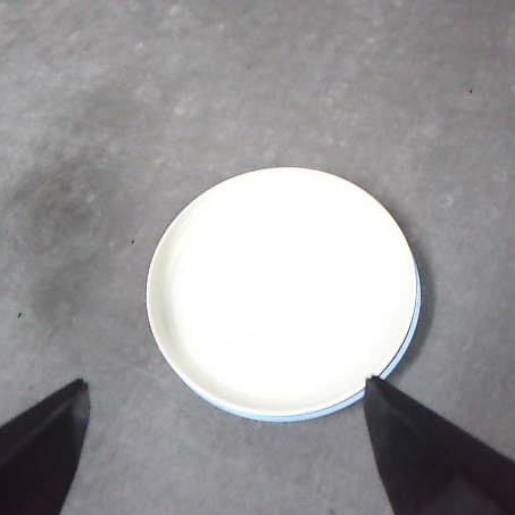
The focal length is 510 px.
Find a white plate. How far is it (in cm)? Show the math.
Location: (283, 281)
Endpoints: (163, 354), (403, 234)
Apparent span = √((403 - 163)² + (354 - 234)²) = 268 px
Real span ≈ 20.1 cm
Depth = focal length × real span / apparent span = 510 × 20.1 / 268 = 38.2 cm
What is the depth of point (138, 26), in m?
0.645
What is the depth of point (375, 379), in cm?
12.1
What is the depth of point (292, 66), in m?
0.544
